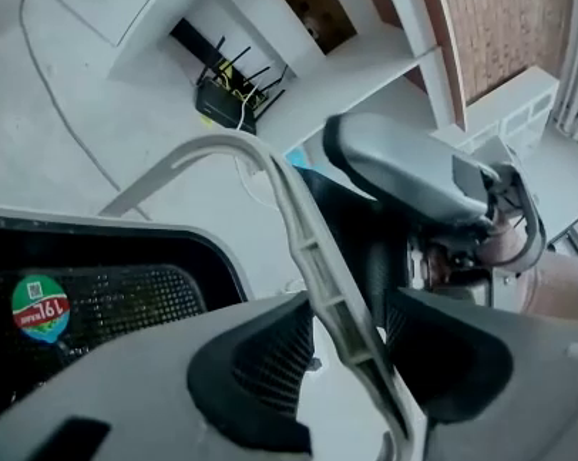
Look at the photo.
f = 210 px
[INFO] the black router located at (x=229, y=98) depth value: 75 cm.
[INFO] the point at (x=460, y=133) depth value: 104 cm.
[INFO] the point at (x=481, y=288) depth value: 10 cm.
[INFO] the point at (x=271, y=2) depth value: 52 cm.
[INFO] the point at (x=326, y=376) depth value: 53 cm.
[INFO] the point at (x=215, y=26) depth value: 65 cm.
